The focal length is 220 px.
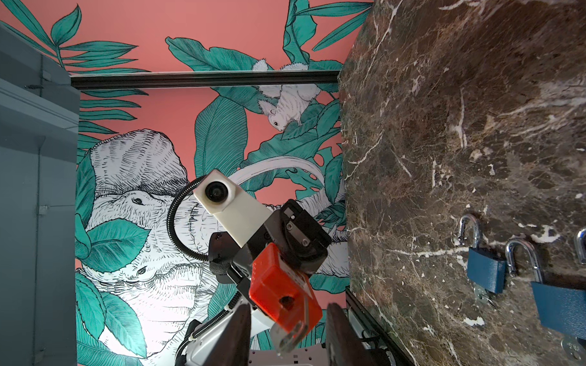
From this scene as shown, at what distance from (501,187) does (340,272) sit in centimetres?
61.8

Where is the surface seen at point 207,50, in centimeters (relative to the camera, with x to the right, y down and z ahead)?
(-27.1, -38.9, 68.4)

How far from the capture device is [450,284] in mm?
306

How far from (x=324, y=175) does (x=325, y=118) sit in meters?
0.20

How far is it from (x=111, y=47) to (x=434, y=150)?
89.6cm

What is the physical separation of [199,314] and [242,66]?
82.4cm

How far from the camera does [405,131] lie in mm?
405

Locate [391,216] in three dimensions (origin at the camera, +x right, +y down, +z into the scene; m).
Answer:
(0.205, 0.067, 0.458)

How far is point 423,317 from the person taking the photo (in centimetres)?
36.2

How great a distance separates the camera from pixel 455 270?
29.8cm

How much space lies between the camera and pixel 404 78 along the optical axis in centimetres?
40.1

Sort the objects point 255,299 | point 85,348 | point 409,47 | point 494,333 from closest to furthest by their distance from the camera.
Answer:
1. point 255,299
2. point 494,333
3. point 409,47
4. point 85,348

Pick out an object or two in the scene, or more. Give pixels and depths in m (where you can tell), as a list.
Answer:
- red padlock [281,289]: 0.113 m
- silvery key [290,335]

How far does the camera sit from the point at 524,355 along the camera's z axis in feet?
0.71

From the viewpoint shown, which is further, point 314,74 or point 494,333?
point 314,74

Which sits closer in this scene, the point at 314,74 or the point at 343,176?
the point at 343,176

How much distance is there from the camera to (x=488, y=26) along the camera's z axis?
0.821 feet

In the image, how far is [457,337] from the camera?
0.29 m
